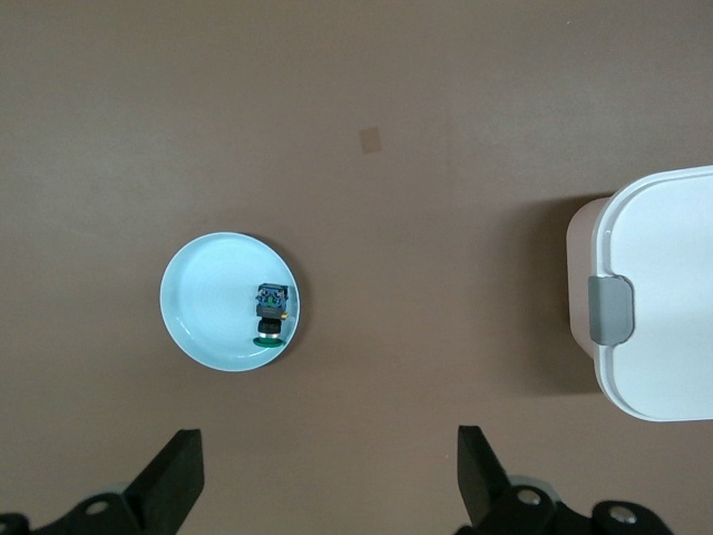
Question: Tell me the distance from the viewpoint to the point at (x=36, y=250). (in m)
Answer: About 0.579 metres

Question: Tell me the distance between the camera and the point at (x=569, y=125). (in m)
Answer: About 0.514 metres

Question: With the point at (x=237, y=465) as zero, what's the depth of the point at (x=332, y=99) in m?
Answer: About -0.081 metres

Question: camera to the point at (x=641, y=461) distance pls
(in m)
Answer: About 0.571 metres

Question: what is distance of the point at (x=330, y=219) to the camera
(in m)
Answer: About 0.549 metres

